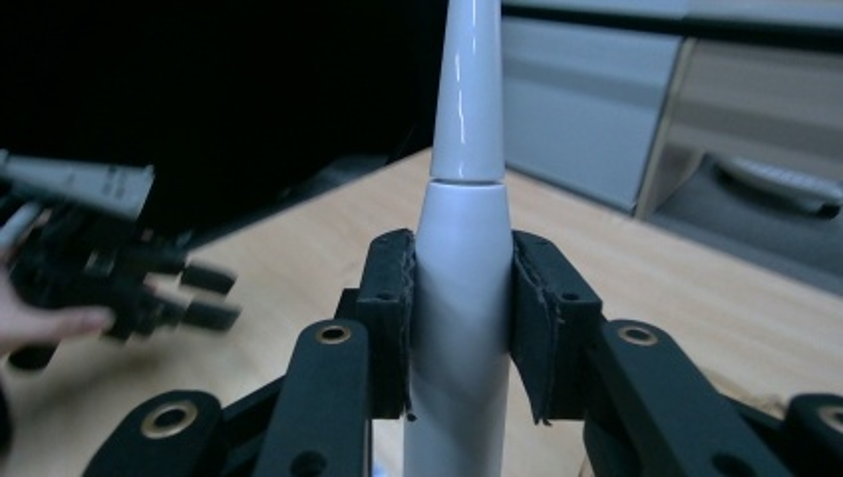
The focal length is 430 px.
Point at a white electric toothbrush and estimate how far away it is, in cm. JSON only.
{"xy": [464, 233], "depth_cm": 8.9}
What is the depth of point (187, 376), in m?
0.343
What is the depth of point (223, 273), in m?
0.369
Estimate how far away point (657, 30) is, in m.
0.980
